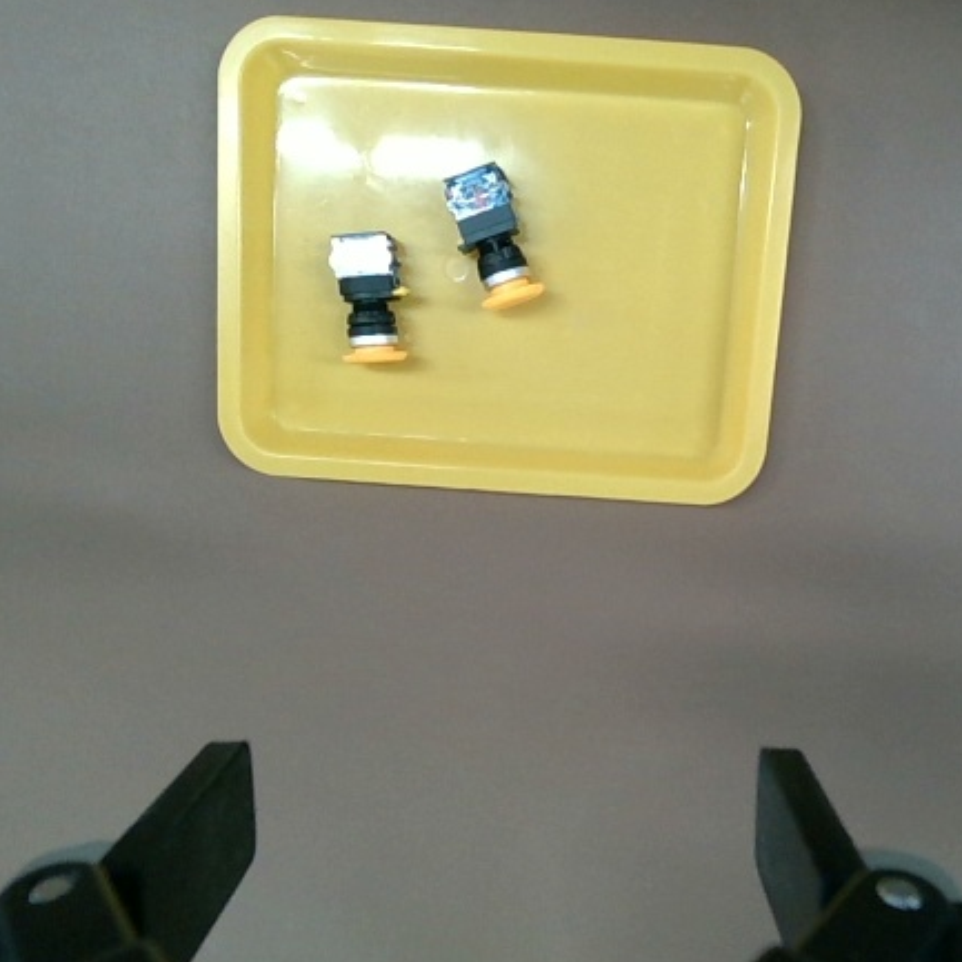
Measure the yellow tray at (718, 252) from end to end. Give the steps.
Actual span ≈ 33.5 cm
Endpoints: (218, 242), (783, 280)
Span in the image = √((783 - 218)² + (280 - 242)²) = 566 px
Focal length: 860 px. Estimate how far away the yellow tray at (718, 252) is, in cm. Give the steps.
Depth = focal length · actual span / span in the image = 860 · 33.5 / 566 = 50.9 cm
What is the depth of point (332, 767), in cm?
58.3
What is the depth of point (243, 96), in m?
0.493
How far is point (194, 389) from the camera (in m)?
0.544
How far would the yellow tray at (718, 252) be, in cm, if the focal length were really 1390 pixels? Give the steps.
Depth = focal length · actual span / span in the image = 1390 · 33.5 / 566 = 82.3 cm
